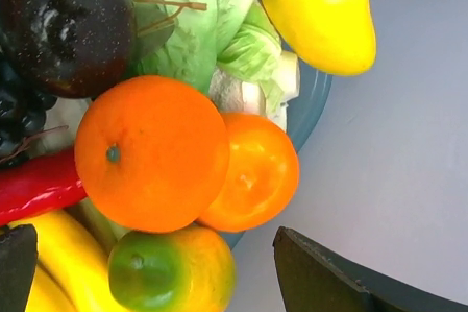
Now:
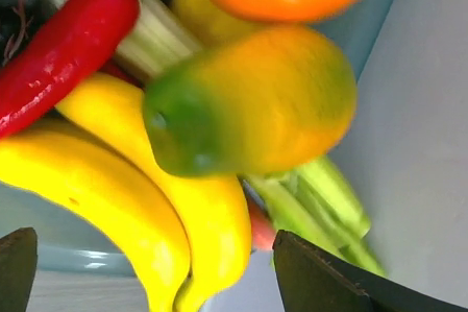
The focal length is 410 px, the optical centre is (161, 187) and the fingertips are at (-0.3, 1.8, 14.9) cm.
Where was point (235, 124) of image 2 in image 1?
[185, 286]
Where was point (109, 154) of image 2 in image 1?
[46, 276]
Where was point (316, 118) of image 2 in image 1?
[218, 301]
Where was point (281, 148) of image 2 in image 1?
out of view
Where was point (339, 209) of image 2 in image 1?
out of view
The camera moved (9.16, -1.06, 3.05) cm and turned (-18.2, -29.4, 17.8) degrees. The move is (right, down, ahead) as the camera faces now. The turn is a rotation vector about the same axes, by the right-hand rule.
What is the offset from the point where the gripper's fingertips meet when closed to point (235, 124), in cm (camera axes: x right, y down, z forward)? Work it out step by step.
In image 1: (185, 286)
Lens distortion: small
With the camera's turn undone = (185, 286) rotated by (18.2, 29.4, -17.8) degrees = (434, 107)
Parallax in x = 434 - 235 = 199 px
Pixels from centre = 434 - 161 = 273 px
Depth = (focal length * move right - pixels from centre * move ahead) / parallax = (410 * 9.16 - 273 * 3.05) / 199 = (3755.6 - 832.65) / 199 = 2922.95 / 199 = 14.7 cm
Right of the camera = (x - centre x) * depth / focal length = (235 - 161) * 14.7 / 410 = 2.7 cm
Down from the camera = (y - centre y) * depth / focal length = (124 - 187) * 14.7 / 410 = -2.3 cm
From the fingertips = (right, down, depth) - fingertips = (2.7, -2.3, 14.7) - (-0.3, 1.8, 14.9) = (3.0, -4.1, -0.2) cm
Between the fingers? no
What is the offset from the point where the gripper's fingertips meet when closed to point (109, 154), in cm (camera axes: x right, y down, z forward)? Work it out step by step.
In image 1: (46, 276)
Lens distortion: small
With the camera's turn undone = (46, 276) rotated by (18.2, 29.4, -17.8) degrees = (272, 141)
Parallax in x = 272 - 109 = 163 px
Pixels from centre = 272 - 161 = 111 px
Depth = (focal length * move right - pixels from centre * move ahead) / parallax = (410 * 9.16 - 111 * 3.05) / 163 = (3755.6 - 338.55) / 163 = 3417.05 / 163 = 21.0 cm
Right of the camera = (x - centre x) * depth / focal length = (109 - 161) * 21.0 / 410 = -2.7 cm
Down from the camera = (y - centre y) * depth / focal length = (154 - 187) * 21.0 / 410 = -1.7 cm
From the fingertips = (right, down, depth) - fingertips = (-2.7, -1.7, 21.0) - (-0.3, 1.8, 14.9) = (-2.4, -3.5, 6.1) cm
Between the fingers? no
